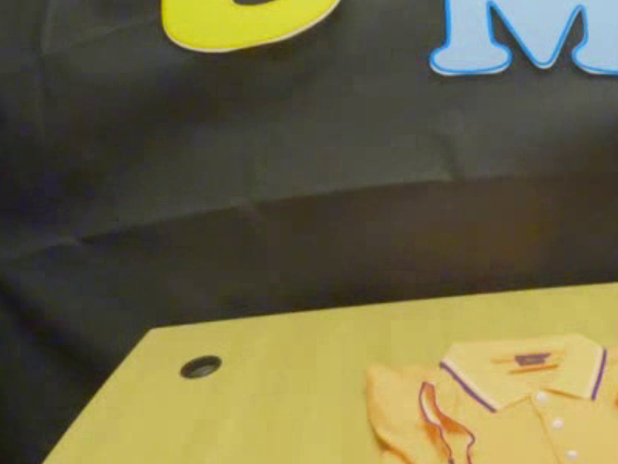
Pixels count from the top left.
Q1. Is the point at (x=247, y=461) nearer to the point the photo was taken from than the point at (x=399, y=297)? Reply YES or NO.
A1. YES

Q2. Which sits in front relative to the camera, the point at (x=569, y=438) or the point at (x=99, y=170)?
A2. The point at (x=569, y=438) is nearer.

Q3. Tell me how far into the scene the point at (x=410, y=262) sits, measured from the camera. (Unit: cm)
A3. 78.1 cm.

Q4. What is the depth value of the point at (x=444, y=56), in cm?
A4. Roughly 73.7 cm from the viewpoint.

Q5. How far apart are the point at (x=444, y=56) and the point at (x=311, y=34) in real space, point to point, in cm?
A5. About 21.6 cm apart.

Q6. What's the range from the camera to the point at (x=311, y=34), in cm?
A6. About 76.6 cm from the camera.

